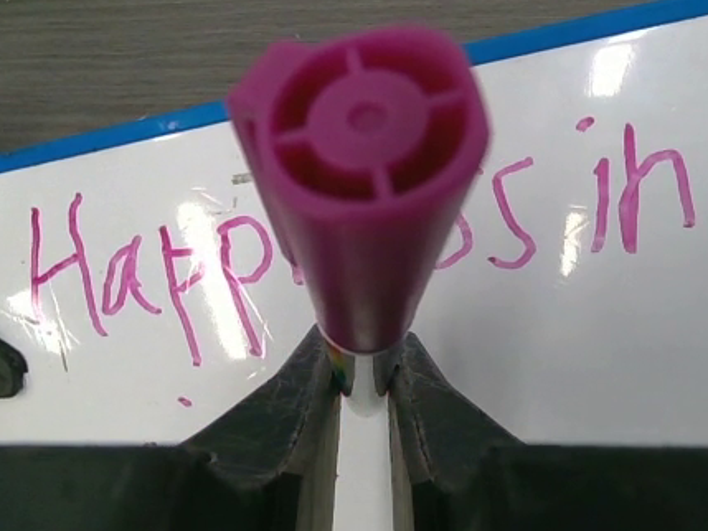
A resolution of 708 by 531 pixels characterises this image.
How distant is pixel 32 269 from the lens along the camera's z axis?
0.683ft

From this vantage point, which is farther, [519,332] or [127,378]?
[127,378]

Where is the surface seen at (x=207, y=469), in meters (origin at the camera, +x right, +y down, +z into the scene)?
(-0.009, 0.013, 0.041)

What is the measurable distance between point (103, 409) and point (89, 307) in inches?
1.40

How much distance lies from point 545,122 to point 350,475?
0.12 m

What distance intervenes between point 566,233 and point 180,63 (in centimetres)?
29.8

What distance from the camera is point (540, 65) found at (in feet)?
0.52

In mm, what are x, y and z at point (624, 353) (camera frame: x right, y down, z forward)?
(72, 24, 170)

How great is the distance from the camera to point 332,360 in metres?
0.12

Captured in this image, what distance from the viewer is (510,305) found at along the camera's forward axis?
0.571ft

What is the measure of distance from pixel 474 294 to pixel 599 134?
5.2cm

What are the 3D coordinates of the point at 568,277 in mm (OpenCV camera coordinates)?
(57, 3, 168)

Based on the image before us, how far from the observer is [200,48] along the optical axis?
0.39 meters

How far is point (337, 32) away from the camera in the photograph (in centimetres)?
36.3

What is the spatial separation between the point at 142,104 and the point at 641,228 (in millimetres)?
314

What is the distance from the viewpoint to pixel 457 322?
0.18m

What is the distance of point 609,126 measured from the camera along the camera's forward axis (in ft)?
0.51

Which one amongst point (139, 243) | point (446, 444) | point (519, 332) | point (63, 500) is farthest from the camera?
point (139, 243)

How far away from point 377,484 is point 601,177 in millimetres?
112

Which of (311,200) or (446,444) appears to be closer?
(311,200)

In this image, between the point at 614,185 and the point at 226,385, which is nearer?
the point at 614,185

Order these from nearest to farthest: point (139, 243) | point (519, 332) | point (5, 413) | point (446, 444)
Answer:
1. point (446, 444)
2. point (519, 332)
3. point (139, 243)
4. point (5, 413)

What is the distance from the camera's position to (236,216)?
186 mm
